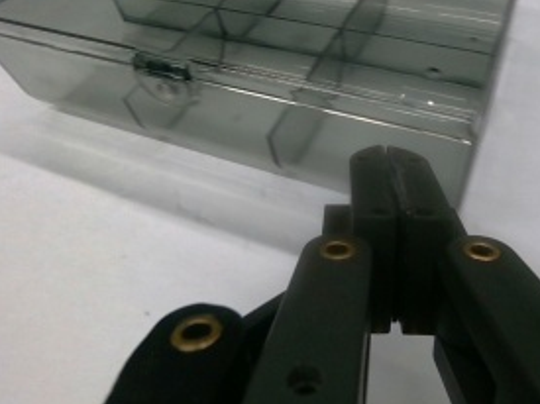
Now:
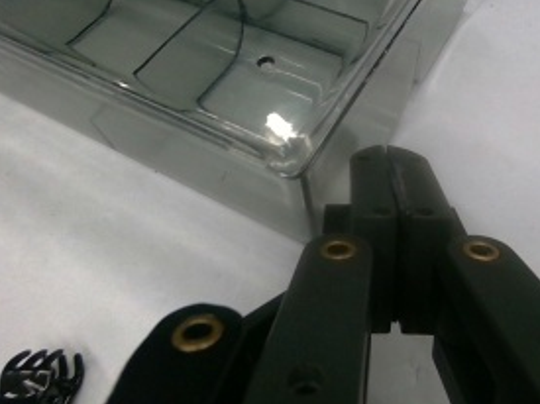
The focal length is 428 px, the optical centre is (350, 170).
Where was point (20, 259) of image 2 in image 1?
out of view
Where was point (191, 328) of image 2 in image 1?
on the gripper
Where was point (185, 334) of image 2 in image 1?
on the gripper
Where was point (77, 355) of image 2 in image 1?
out of view
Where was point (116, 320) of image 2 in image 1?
out of view
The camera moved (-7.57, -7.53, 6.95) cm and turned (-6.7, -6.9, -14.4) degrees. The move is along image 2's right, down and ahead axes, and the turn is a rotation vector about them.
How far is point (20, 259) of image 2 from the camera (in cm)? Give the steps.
Match in image 1: out of view, so can't triangulate
Depth by eye ≈ 11.1 cm
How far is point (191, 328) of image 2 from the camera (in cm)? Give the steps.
Match in image 1: it moves with the camera, so can't triangulate
Depth by eye ≈ 5.8 cm
